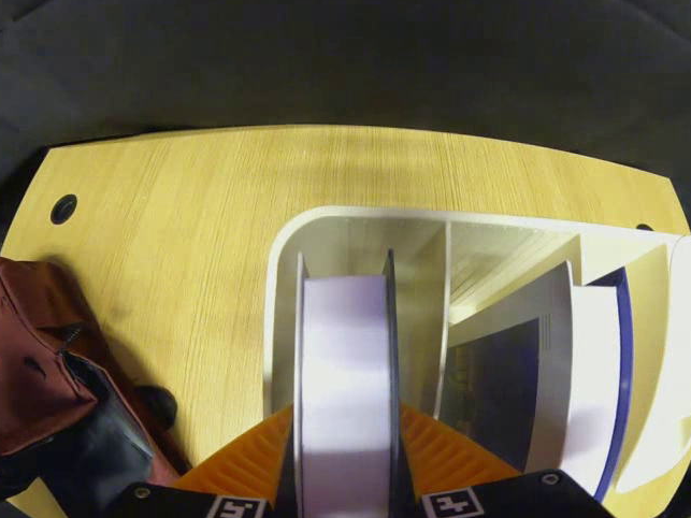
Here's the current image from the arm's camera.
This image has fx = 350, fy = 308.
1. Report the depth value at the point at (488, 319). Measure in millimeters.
Close to 166 millimeters.
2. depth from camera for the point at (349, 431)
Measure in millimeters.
Roughly 99 millimeters.
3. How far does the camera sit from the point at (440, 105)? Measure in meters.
0.309 meters or so.
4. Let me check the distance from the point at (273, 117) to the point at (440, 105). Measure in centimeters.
About 18.7 centimeters apart.
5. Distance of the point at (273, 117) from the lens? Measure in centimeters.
36.1 centimeters or so.
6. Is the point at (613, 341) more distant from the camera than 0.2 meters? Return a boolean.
false
